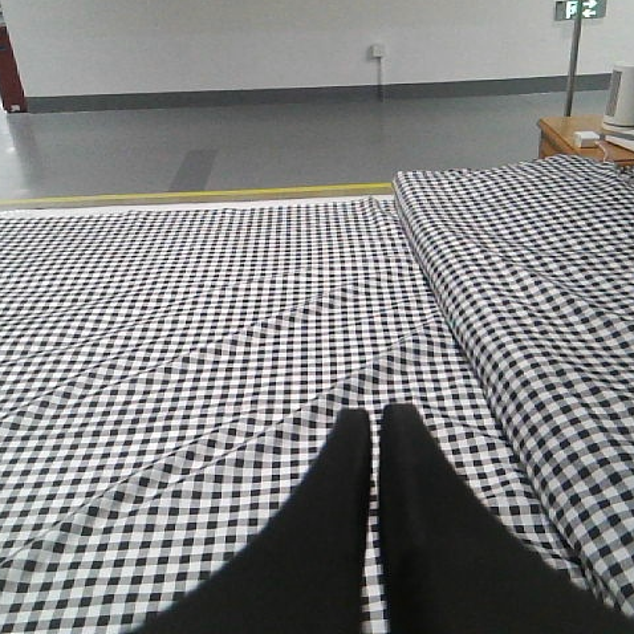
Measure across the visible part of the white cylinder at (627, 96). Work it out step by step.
Physical size ~ 17.6 cm
Edges: (625, 126), (631, 62)
Size in the image = sqrt((631 - 625)**2 + (126 - 62)**2) = 64 px
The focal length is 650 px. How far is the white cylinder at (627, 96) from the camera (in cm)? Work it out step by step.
Depth = focal length * physical size / size in the image = 650 * 17.6 / 64 = 178.8 cm
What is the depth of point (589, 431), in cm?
65.7
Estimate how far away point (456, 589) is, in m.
0.06
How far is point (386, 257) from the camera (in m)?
1.23
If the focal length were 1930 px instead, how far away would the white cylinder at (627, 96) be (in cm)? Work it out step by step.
Depth = focal length * physical size / size in the image = 1930 * 17.6 / 64 = 530.8 cm
